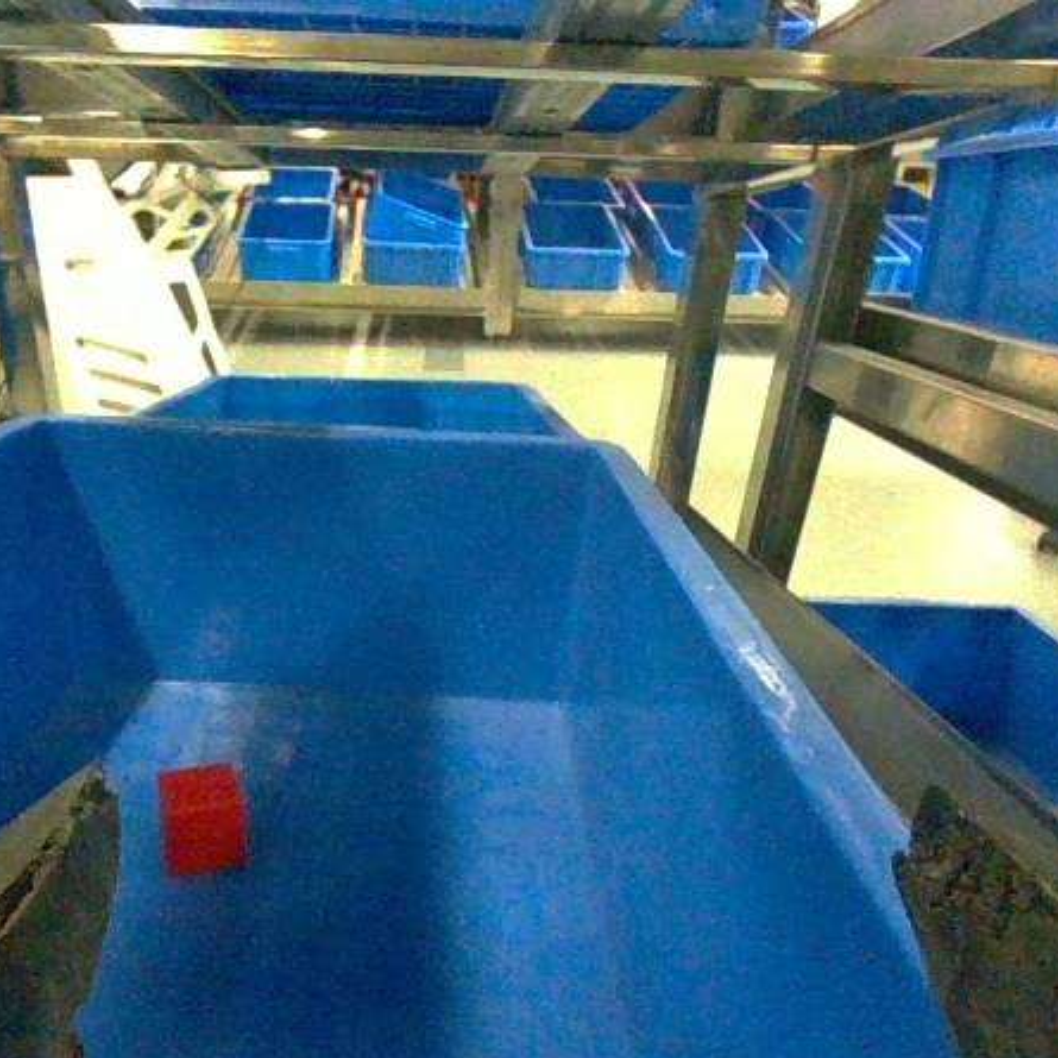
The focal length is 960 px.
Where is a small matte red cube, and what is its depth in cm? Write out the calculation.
Pixel: (203, 814)
Edge pixels: (197, 768), (208, 873)
Apparent span = √((208 - 197)² + (873 - 768)²) = 106 px
True span ≈ 4.7 cm
Depth = focal length × true span / apparent span = 960 × 4.7 / 106 = 42.6 cm
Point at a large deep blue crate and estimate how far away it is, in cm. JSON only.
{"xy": [1049, 219], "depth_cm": 77.6}
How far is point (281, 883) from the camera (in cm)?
43.7
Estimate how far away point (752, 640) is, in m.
0.292
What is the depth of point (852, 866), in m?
0.195
